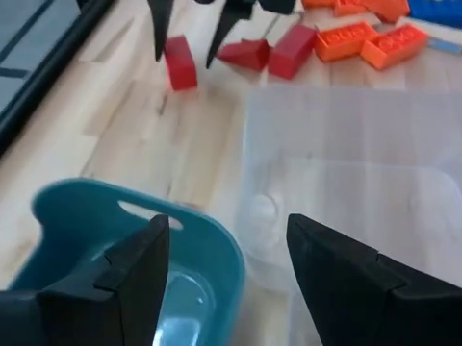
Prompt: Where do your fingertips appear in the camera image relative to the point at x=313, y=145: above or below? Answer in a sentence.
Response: The fingertips appear below the point at x=313, y=145 in the camera image.

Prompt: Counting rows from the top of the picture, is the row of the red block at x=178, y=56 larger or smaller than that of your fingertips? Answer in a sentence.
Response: The row number is smaller for the red block at x=178, y=56.

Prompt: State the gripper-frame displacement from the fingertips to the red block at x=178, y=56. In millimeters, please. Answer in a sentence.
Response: Seen from the gripper's frame, the fingertips reach the red block at x=178, y=56 by moving 35 mm left, 63 mm up and 278 mm forward.

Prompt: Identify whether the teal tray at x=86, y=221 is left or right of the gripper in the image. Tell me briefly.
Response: The teal tray at x=86, y=221 lies to the gripper's left.

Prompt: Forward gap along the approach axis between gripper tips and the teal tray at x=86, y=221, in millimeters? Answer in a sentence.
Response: In the pointing direction, the distance still to close between the jaws and the teal tray at x=86, y=221 is 105 mm.

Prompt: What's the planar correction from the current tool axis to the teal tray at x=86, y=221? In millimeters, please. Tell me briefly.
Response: Go 93 mm left and 53 mm down.

